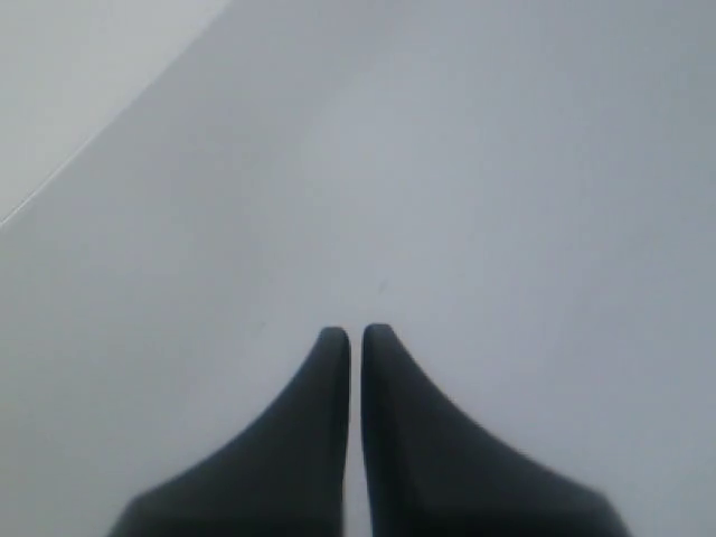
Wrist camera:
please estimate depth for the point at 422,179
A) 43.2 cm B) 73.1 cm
A)
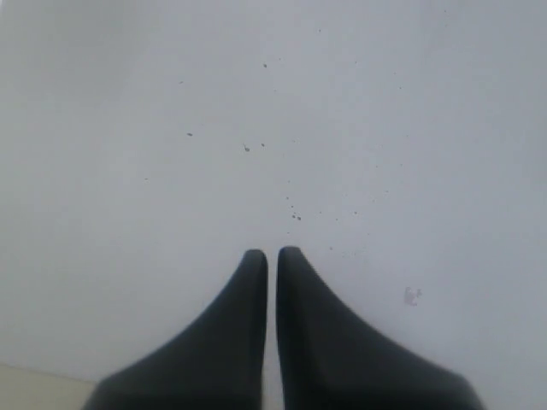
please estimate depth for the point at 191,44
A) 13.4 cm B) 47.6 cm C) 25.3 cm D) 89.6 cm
B)
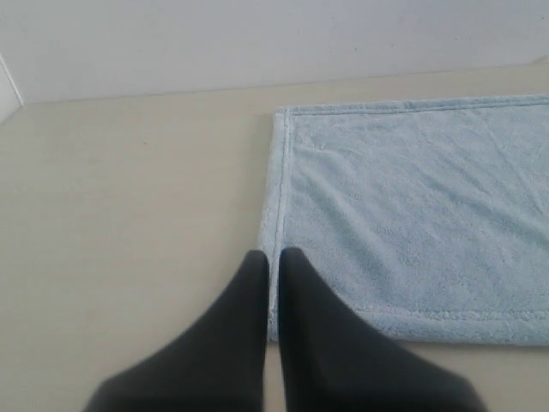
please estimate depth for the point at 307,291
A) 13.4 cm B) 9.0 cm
B)
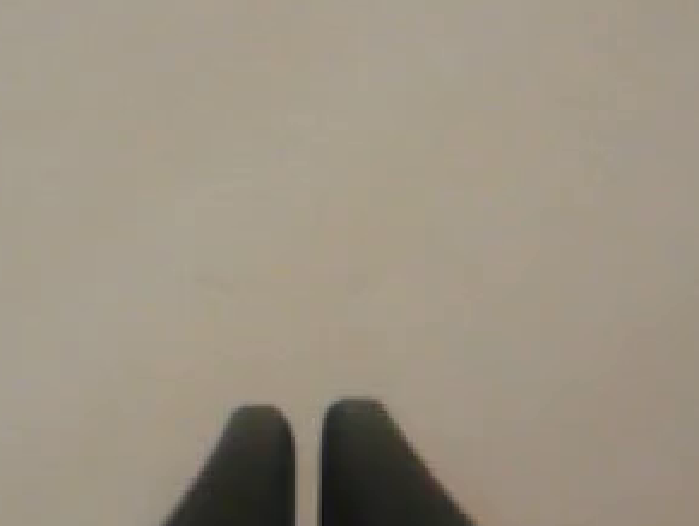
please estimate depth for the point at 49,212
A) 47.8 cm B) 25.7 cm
B)
